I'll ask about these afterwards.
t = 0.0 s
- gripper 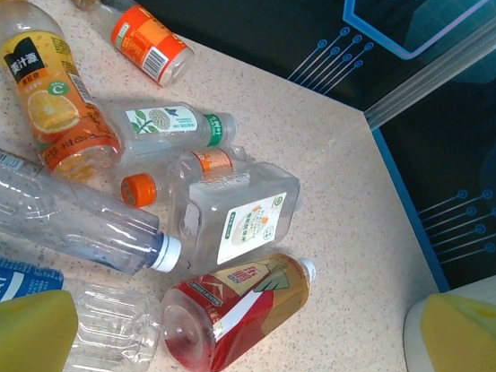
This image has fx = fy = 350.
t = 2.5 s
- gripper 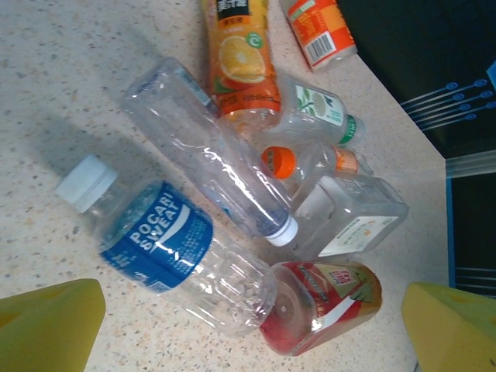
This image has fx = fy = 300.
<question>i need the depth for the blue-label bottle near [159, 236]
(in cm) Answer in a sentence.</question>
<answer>Seen from the camera, the blue-label bottle near [159, 236] lies at a depth of 17.1 cm.</answer>
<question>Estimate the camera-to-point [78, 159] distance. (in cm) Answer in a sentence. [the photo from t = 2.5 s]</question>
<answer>The estimated depth of point [78, 159] from the camera is 20.7 cm.</answer>
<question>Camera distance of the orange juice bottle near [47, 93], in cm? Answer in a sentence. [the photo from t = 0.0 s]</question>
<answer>Looking through the camera, the orange juice bottle near [47, 93] is about 28.3 cm away.</answer>
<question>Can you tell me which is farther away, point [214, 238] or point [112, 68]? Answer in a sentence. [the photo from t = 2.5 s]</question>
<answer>In terms of distance to the camera, between point [214, 238] and point [112, 68] the larger belongs to point [112, 68].</answer>
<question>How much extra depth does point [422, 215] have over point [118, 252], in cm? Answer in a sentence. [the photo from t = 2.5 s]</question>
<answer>Relative to the camera, point [422, 215] is deeper than point [118, 252] by 42.2 cm.</answer>
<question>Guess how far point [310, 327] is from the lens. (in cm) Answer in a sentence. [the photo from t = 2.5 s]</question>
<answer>Point [310, 327] lies at roughly 22.8 cm from the camera.</answer>
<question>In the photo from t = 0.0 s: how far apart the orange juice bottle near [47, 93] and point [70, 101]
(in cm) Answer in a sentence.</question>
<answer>The actual distance between the orange juice bottle near [47, 93] and point [70, 101] is close to 1.9 cm.</answer>
